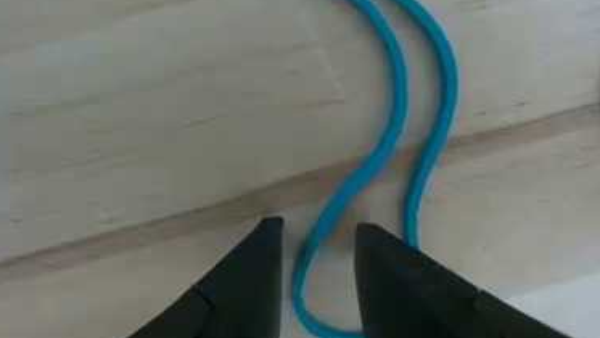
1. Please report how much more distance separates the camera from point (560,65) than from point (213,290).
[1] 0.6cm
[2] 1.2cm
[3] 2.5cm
[3]
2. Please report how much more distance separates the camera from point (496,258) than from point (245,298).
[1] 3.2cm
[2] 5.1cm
[2]
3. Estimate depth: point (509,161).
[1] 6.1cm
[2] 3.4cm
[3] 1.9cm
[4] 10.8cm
[4]
